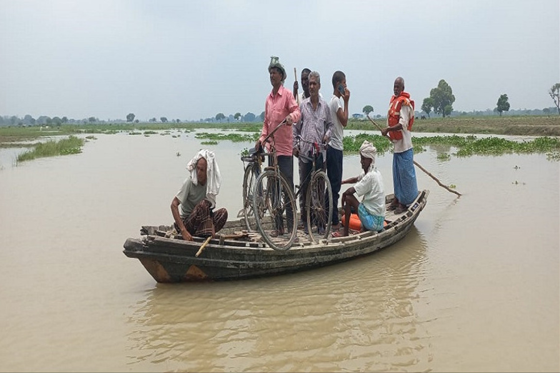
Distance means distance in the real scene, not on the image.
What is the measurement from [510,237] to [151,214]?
6636 millimetres

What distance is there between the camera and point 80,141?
3365cm

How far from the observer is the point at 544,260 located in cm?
288

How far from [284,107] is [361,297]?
250cm

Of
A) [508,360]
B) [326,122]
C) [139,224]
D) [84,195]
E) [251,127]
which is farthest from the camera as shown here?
[251,127]

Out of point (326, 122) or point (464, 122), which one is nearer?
point (326, 122)

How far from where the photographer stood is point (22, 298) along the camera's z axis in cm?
489

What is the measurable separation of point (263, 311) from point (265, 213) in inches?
97.4

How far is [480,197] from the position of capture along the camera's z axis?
31.2 feet

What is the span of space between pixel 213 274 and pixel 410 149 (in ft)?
13.0

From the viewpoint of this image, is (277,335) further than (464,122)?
No

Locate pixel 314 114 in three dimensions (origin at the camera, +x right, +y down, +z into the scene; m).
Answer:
(0.47, -0.96, 5.85)

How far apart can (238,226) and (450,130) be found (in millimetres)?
36638

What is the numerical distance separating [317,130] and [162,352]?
3.40 metres

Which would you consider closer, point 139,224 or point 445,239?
point 445,239

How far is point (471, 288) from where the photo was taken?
4.61 m

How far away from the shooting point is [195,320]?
4.11 metres

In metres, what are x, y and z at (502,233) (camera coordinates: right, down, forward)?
(3.28, 0.69, 6.43)

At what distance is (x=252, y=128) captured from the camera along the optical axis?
219 feet

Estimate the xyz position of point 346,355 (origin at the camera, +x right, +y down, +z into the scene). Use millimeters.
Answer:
(521, 1325, 3413)

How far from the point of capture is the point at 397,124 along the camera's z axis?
6.85m

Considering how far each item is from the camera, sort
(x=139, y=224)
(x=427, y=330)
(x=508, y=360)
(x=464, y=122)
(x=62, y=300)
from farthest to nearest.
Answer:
(x=464, y=122), (x=139, y=224), (x=62, y=300), (x=427, y=330), (x=508, y=360)

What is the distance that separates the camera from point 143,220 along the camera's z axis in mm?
8657
